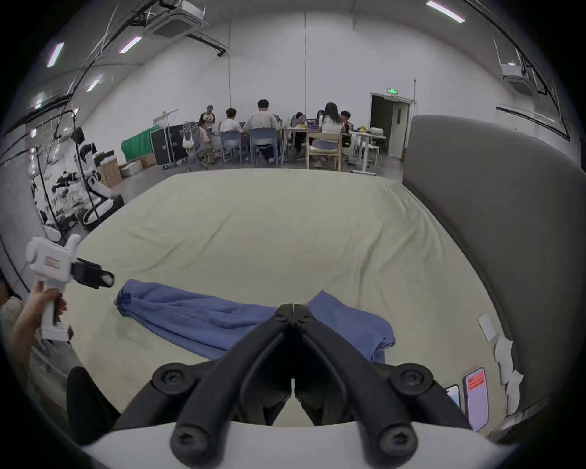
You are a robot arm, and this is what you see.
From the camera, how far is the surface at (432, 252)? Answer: Approx. 18.8 inches.
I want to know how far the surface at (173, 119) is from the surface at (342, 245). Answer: Approx. 324.0 inches.
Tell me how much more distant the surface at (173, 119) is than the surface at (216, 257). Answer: Approx. 176.6 inches.
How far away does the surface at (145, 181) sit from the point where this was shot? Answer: Approx. 137.4 inches.
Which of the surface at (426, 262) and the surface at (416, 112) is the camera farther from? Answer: The surface at (416, 112).
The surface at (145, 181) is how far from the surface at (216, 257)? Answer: Approx. 201.3 inches.
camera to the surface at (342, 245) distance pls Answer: Approx. 20.4 inches.
